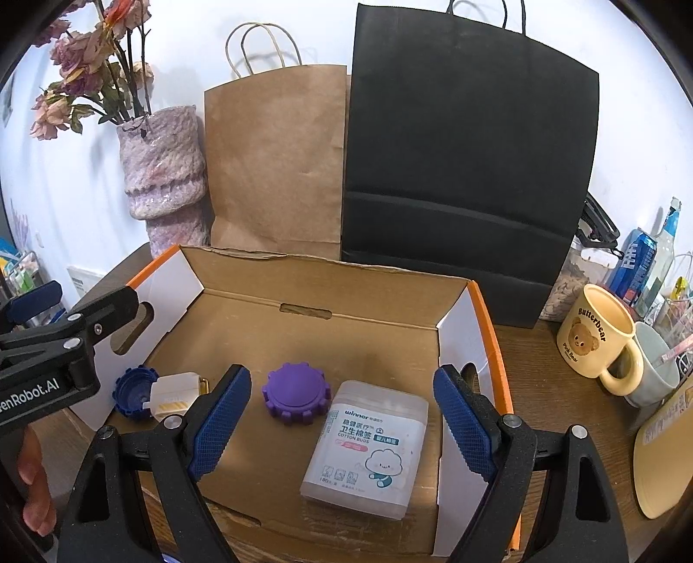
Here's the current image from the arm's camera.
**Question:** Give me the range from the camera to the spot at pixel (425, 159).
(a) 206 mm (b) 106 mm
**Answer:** (a)

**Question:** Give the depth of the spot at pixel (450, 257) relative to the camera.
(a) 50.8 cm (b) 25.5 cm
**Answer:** (b)

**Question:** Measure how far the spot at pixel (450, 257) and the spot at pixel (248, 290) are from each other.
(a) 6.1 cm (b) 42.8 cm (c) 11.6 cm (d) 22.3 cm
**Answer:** (d)

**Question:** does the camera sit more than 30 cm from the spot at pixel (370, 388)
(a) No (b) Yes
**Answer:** (a)

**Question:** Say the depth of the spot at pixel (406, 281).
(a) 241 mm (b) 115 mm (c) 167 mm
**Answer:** (a)

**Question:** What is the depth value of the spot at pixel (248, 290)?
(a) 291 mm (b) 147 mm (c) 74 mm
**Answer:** (a)

